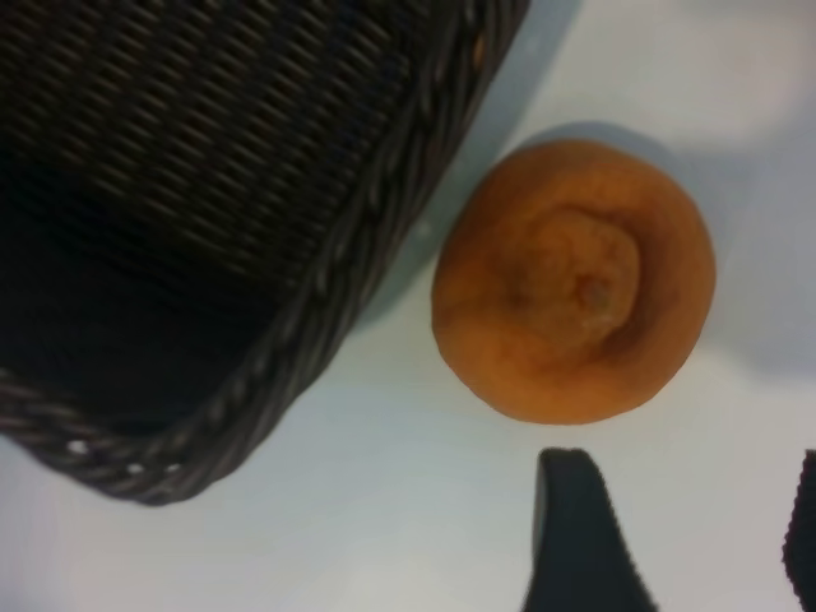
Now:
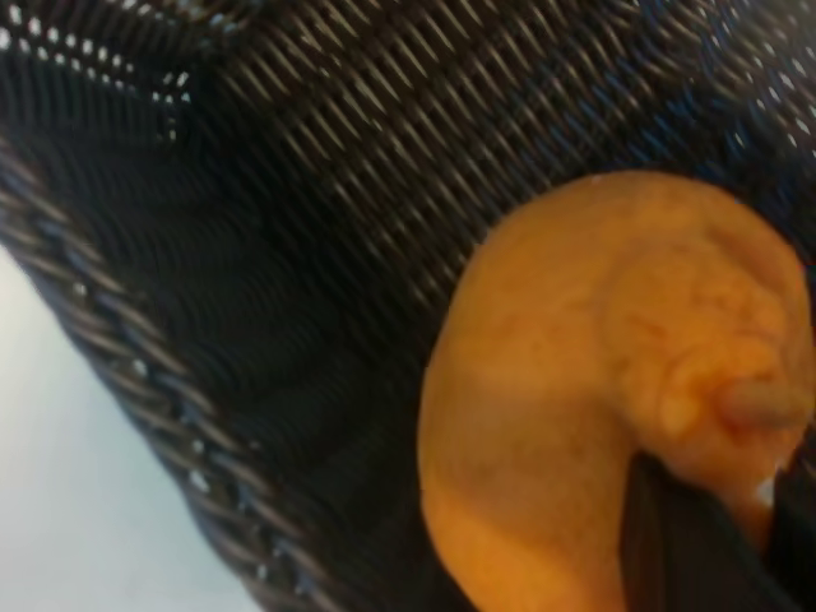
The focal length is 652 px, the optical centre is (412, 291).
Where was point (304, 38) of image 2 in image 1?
out of view
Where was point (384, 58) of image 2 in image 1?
out of view
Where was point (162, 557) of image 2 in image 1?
out of view
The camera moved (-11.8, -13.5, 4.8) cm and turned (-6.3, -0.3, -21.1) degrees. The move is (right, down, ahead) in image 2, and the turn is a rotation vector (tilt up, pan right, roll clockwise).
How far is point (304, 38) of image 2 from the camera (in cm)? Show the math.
Same point in image 1: out of view, so can't triangulate
Depth by eye ≈ 22.4 cm
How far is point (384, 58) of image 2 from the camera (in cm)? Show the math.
Same point in image 1: out of view, so can't triangulate
Depth by eye ≈ 22.1 cm
